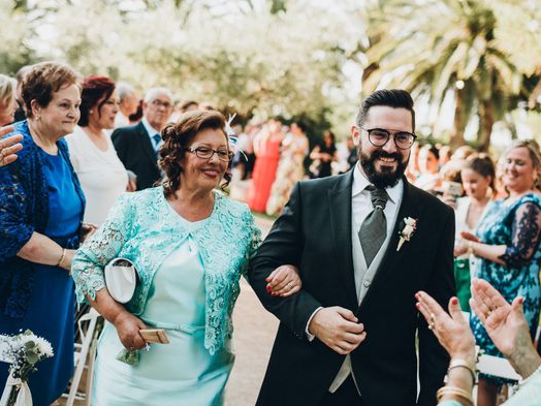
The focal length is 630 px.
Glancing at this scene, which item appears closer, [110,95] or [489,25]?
[110,95]

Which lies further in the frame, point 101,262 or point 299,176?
point 299,176

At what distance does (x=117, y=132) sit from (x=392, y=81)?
47.8 ft

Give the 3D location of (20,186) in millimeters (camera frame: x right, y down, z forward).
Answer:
(-1325, -87, 3298)

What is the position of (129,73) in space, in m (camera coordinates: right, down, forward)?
(-5.25, -4.80, 23.26)

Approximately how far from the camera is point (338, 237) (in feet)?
8.85

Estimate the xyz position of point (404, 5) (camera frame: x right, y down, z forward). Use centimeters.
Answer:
(417, -616, 1962)

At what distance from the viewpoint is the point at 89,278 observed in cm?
280

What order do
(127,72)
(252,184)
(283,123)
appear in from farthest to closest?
(283,123) > (127,72) > (252,184)

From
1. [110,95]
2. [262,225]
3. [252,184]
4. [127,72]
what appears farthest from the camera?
[127,72]

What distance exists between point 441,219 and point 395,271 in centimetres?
35

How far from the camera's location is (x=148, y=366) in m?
2.83

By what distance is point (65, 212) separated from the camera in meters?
3.52

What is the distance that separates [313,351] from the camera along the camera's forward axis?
8.85ft

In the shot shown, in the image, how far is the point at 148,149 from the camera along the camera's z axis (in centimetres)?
620

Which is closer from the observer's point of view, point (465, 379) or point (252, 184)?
point (465, 379)

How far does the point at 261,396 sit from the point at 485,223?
284 cm

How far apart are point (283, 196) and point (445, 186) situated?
1076 cm

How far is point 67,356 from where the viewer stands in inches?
148

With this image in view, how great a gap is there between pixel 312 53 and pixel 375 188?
905 inches

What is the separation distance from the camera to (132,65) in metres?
23.3

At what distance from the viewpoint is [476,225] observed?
581 centimetres

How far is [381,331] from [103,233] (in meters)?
1.31
